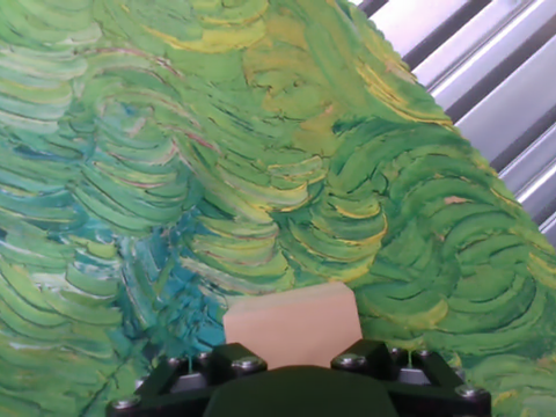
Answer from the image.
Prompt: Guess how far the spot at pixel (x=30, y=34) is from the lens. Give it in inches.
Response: 11.8 in

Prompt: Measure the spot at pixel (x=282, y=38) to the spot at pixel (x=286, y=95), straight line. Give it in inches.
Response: 1.3 in

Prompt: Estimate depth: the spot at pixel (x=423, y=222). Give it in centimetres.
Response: 29.7 cm

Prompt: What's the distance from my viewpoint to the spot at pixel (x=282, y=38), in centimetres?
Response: 30.1 cm

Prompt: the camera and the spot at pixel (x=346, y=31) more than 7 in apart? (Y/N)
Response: Y

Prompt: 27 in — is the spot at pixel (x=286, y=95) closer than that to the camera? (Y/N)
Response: Y

